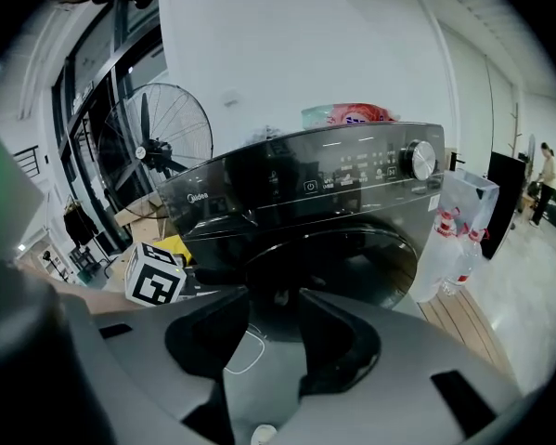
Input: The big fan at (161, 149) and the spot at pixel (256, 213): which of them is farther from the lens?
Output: big fan at (161, 149)
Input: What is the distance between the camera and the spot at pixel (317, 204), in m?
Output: 0.206
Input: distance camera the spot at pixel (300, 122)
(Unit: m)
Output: 0.754
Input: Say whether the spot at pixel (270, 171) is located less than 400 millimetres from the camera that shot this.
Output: Yes.
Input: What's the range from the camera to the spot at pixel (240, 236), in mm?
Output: 247
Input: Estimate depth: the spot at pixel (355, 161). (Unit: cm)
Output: 17.2
